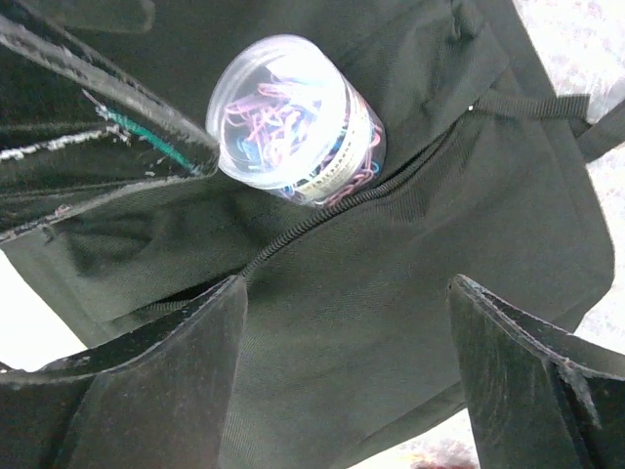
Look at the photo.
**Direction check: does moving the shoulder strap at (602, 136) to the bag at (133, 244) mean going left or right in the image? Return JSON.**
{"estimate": "left"}

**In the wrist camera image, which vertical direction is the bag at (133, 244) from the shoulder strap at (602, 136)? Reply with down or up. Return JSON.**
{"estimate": "down"}

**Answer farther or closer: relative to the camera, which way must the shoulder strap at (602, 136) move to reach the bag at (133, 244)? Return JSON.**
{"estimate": "closer"}

